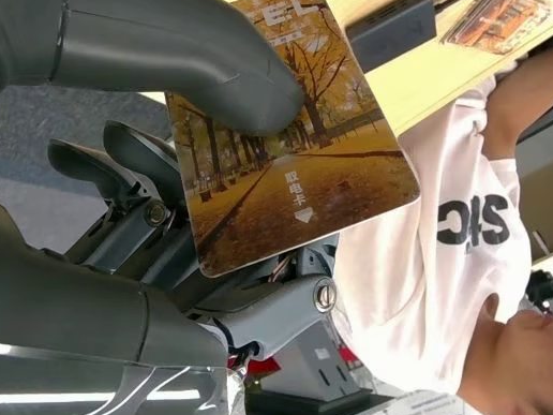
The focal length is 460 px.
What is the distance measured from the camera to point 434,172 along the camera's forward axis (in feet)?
1.85

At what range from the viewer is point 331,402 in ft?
3.77

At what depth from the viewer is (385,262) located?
0.54 meters

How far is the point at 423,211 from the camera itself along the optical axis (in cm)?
54.2

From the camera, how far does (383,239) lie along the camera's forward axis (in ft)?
1.77
